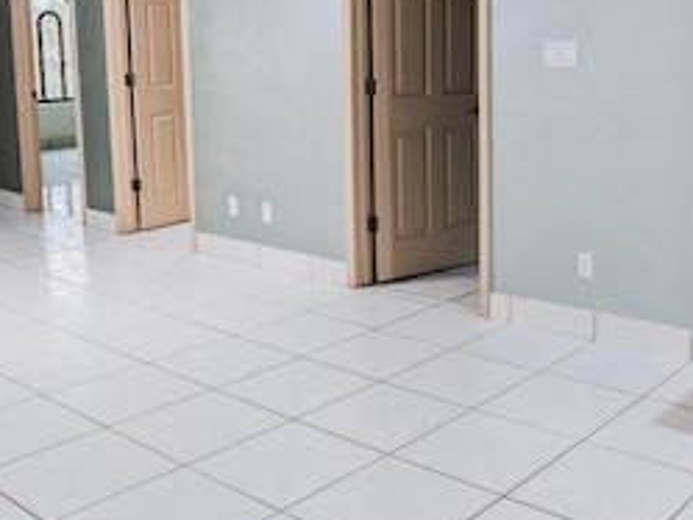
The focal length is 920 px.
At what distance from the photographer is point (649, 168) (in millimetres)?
3667

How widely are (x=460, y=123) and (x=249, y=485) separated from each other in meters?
3.01

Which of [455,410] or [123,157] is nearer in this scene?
[455,410]

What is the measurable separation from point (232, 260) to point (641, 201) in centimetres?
287

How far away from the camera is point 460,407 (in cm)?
337

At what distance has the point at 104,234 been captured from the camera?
22.1 feet

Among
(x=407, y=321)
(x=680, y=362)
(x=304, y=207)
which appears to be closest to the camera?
(x=680, y=362)

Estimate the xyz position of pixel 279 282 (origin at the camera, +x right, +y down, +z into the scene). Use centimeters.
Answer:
(-36, 11, 529)

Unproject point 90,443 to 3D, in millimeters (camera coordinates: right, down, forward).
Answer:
(-833, 599, 3257)

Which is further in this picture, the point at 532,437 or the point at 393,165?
the point at 393,165

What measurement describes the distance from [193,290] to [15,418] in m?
1.71

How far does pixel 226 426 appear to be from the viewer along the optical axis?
332cm

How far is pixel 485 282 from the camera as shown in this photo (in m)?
4.37

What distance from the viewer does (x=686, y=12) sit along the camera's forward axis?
135 inches

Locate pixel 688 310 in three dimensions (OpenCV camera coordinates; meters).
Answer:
(1.42, 0.21, 3.67)

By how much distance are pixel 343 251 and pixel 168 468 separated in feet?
7.36

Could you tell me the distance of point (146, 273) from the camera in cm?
556

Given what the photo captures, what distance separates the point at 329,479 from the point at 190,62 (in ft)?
11.9

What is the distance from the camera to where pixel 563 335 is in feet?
13.5

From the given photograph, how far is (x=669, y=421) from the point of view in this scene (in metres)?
3.14

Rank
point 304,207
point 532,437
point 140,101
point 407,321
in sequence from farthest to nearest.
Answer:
point 140,101 > point 304,207 > point 407,321 > point 532,437

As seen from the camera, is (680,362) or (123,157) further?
(123,157)

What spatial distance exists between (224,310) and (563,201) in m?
1.81
